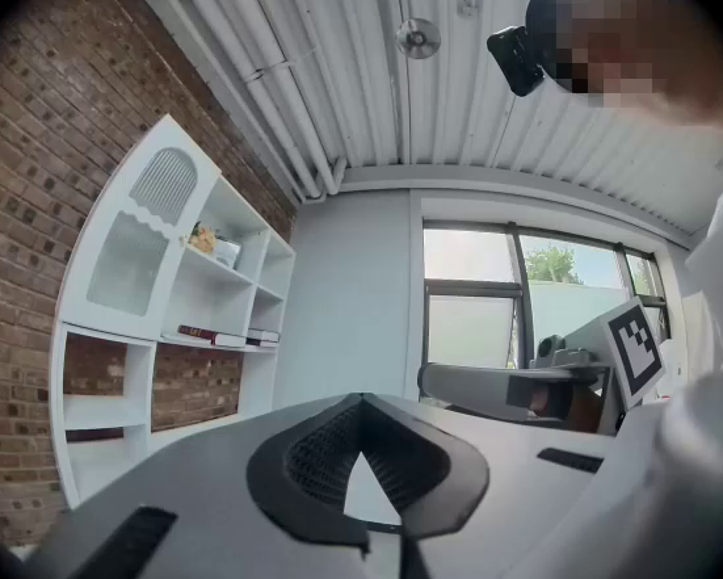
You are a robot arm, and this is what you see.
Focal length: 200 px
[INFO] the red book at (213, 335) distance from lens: 0.64 m
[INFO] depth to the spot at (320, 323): 1.40 m
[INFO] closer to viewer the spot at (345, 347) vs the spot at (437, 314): The spot at (345, 347)
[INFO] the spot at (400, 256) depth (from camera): 1.48 m
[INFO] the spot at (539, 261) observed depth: 1.65 m
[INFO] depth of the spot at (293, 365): 1.32 m
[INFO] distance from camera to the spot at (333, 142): 1.49 m
